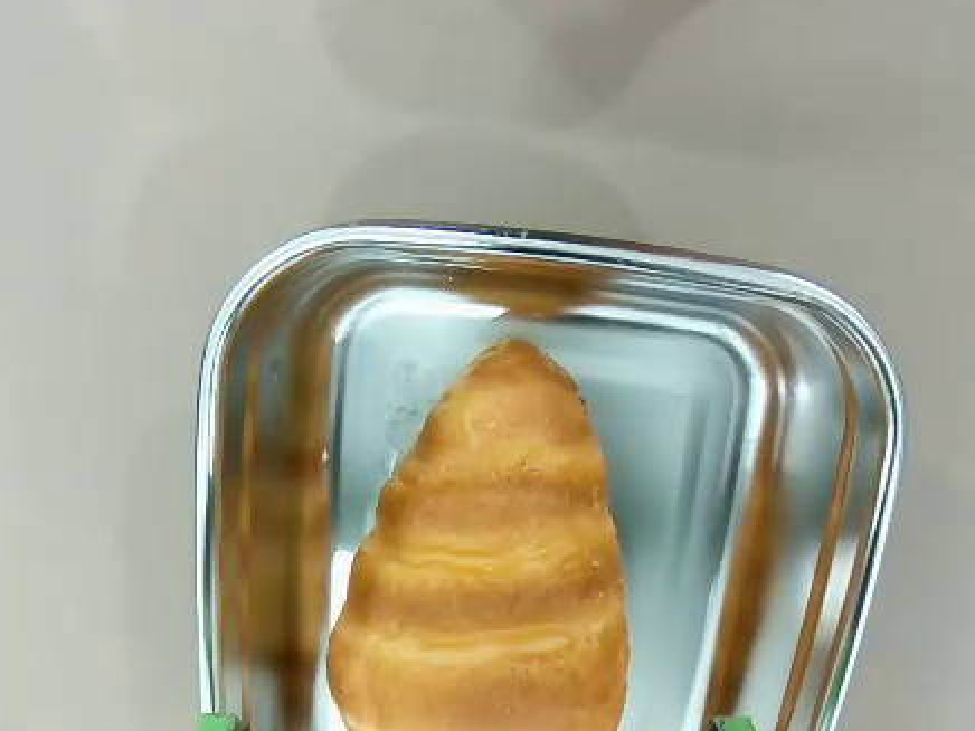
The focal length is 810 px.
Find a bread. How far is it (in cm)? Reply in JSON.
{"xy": [479, 649], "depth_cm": 16.1}
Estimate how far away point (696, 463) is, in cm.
18.6
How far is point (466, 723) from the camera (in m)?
0.162
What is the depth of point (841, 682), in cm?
14.5
